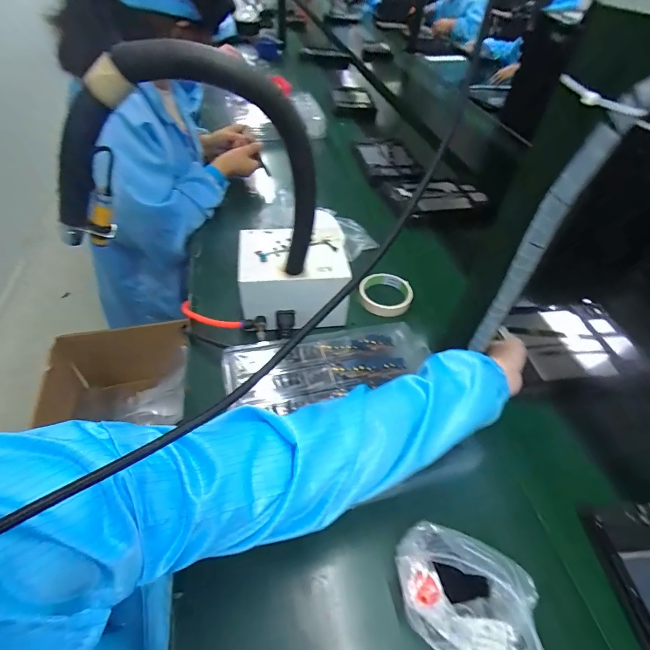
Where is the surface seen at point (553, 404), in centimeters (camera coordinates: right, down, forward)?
(31.0, 10.8, 49.1)

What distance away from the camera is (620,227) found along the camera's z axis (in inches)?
30.27

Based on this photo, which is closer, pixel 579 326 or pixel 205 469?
pixel 205 469

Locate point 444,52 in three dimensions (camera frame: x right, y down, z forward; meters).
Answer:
(0.682, -1.561, 2.072)

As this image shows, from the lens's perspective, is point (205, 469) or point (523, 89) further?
point (523, 89)

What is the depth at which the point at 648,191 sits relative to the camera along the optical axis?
2.334 feet

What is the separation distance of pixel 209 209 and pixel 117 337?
0.337 metres

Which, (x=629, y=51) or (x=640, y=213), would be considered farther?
(x=640, y=213)

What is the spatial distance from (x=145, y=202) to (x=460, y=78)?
2.353 m

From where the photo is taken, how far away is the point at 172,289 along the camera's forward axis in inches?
34.53

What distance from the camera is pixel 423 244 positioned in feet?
2.641

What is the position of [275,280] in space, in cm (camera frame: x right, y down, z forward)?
(-6.8, -6.1, 50.3)

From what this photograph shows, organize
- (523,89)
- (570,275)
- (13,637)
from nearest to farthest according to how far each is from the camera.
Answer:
(13,637) < (570,275) < (523,89)

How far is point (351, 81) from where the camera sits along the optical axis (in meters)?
1.751

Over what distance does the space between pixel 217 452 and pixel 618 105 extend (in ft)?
1.181

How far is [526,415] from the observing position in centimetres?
49.2

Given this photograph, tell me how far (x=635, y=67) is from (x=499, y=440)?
40.8 centimetres

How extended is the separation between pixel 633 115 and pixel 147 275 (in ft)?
2.830

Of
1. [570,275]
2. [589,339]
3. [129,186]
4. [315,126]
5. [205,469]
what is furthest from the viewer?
[315,126]

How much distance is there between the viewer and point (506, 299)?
375 millimetres

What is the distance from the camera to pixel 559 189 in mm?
287

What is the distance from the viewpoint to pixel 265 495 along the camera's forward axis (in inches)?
10.01

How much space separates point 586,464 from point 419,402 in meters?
0.288
